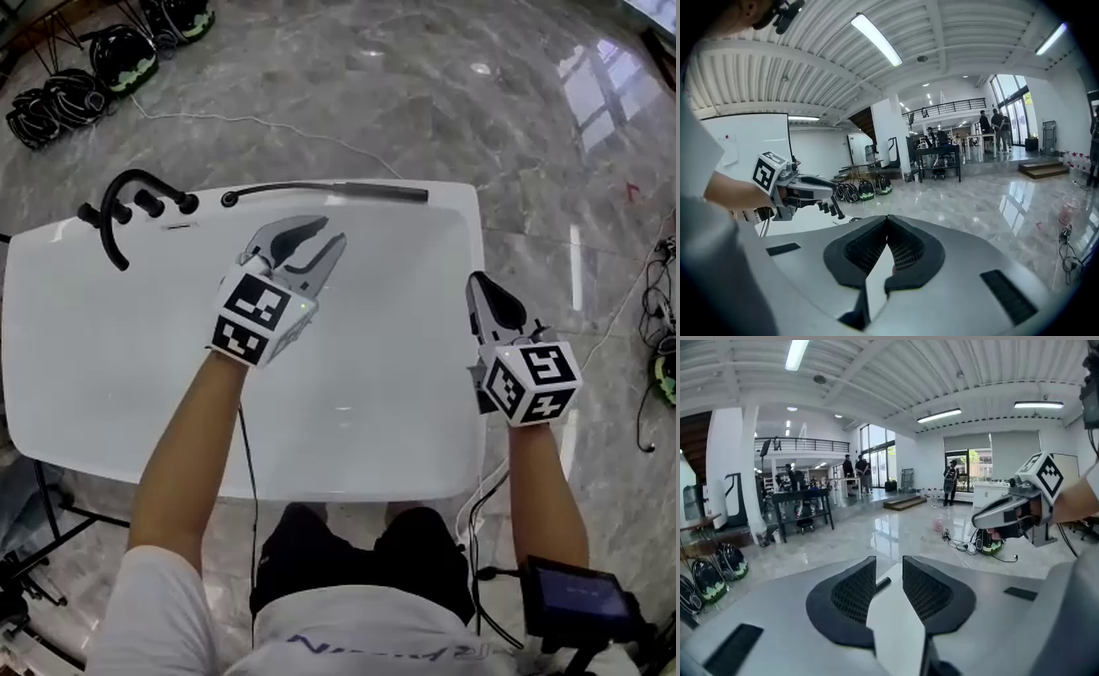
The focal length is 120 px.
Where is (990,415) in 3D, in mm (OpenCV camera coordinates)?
(3134, -2796, 2365)

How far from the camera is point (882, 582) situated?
433mm

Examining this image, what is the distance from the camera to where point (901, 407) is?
103.44 inches

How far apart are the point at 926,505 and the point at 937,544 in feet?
8.307

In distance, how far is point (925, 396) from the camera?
207.8 centimetres

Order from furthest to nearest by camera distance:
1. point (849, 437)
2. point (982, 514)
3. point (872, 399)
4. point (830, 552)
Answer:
point (849, 437) → point (872, 399) → point (830, 552) → point (982, 514)

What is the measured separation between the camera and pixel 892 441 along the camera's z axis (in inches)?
202.83

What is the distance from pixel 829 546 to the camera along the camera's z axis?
176.1cm

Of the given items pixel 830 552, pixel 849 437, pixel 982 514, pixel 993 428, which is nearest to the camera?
pixel 982 514

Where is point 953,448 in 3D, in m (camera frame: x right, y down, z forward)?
(2.546, -2.326, 4.053)

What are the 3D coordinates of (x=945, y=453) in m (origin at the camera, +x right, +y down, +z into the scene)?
(2.299, -2.209, 4.306)

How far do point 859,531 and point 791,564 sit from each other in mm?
1319

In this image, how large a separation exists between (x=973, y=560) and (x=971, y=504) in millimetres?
3327

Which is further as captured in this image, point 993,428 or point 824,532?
point 993,428

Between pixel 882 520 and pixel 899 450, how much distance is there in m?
4.117

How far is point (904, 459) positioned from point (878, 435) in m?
2.002

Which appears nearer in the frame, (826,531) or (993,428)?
(826,531)

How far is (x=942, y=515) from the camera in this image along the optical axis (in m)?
2.971

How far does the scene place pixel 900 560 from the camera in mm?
1455

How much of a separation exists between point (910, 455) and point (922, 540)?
443.4cm

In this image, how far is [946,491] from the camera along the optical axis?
3689 mm

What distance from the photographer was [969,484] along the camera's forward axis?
4023 mm

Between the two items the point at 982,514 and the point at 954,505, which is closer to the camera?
the point at 982,514
